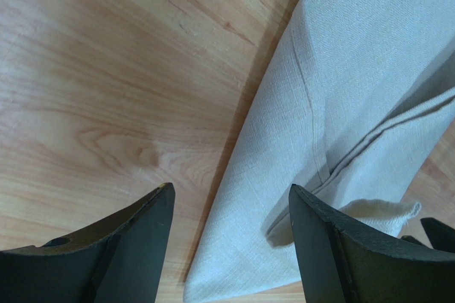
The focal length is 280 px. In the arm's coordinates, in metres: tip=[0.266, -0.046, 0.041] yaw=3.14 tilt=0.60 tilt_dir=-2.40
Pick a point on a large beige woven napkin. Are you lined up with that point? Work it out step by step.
Large beige woven napkin: pixel (375, 69)
Spot straight below the gripper: (207, 163)
Error right in the picture ≈ 0.131 m
Error up in the picture ≈ 0.049 m
Picture right, in the arm's axes = (cos(yaw), sin(yaw)) = (cos(3.14), sin(3.14)) = (-1.000, 0.002)
Picture up, in the arm's axes = (-sin(yaw), cos(yaw)) = (-0.002, -1.000)
Move = error right × picture right + error up × picture up = 0.131 × (-1.000, 0.002) + 0.049 × (-0.002, -1.000) = (-0.131, -0.049) m
Goal = tip + move = (0.266, -0.046) + (-0.131, -0.049) = (0.135, -0.095) m
Length of the move = √((-0.131)² + (-0.049)²) = 0.140 m
Lined up (within 0.02 m)? 0.140 ≥ 0.02, so no
